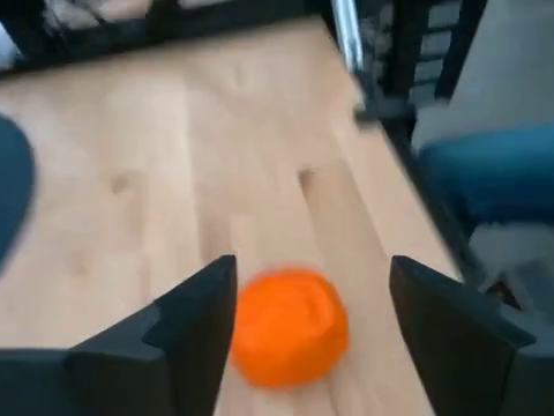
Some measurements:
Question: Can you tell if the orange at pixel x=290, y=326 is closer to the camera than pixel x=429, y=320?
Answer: nope

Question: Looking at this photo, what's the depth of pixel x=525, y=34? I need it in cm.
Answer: about 176.7 centimetres

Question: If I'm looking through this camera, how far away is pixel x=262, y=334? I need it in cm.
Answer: about 19.7 centimetres

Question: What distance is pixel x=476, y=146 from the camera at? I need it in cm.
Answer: about 52.5 centimetres

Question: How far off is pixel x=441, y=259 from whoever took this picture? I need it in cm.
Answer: about 27.8 centimetres

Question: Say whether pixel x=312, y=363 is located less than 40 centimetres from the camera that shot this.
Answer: yep

